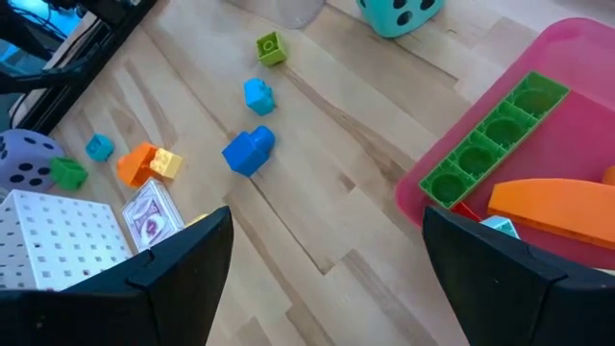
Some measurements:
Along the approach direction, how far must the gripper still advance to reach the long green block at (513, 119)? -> That'd be 15.0 centimeters.
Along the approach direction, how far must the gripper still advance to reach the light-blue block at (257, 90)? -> That'd be 28.3 centimeters.
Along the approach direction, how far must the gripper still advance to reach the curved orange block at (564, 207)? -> That'd be 10.0 centimeters.
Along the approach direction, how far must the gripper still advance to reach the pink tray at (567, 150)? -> That'd be 14.9 centimeters.
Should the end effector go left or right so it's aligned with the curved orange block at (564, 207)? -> The answer is right.
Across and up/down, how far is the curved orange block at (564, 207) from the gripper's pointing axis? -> Move 17.2 centimeters to the right and 4.4 centimeters down.
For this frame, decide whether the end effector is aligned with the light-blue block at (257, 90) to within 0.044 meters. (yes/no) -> No.
